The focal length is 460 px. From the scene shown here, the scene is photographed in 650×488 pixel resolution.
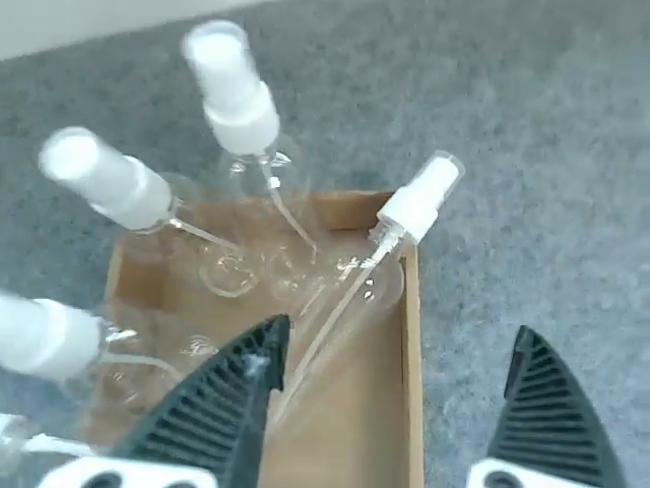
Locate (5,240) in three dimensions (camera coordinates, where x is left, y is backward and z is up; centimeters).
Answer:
(21.6, -29.8, 0.3)

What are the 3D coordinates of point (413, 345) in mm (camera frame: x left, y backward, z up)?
(-34, -200, -44)

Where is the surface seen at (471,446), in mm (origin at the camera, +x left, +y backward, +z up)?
(-65, -220, -97)

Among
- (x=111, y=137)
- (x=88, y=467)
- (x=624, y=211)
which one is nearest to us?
(x=88, y=467)

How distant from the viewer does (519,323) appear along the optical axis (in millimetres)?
235

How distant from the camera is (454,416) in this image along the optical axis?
0.741 ft

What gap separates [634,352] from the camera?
0.22 meters

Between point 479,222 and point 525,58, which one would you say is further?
point 525,58

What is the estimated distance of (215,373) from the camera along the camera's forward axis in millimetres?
92

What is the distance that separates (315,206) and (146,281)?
10.2 cm

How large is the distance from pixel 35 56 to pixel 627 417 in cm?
45.0

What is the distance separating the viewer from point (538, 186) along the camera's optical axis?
0.848 ft

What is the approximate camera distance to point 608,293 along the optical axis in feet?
0.77

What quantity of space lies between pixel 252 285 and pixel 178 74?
0.545 feet

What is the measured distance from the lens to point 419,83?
0.958 ft

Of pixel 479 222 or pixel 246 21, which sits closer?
pixel 479 222

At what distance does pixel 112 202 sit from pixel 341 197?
0.362 feet

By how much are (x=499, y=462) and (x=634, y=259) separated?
8.14 inches

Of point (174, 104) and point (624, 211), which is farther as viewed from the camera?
point (174, 104)

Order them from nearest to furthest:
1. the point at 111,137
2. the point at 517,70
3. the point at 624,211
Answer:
1. the point at 624,211
2. the point at 517,70
3. the point at 111,137

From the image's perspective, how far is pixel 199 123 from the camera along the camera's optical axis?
30.5 cm

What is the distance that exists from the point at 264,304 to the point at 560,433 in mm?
191

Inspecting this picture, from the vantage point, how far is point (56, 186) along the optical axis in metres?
0.31
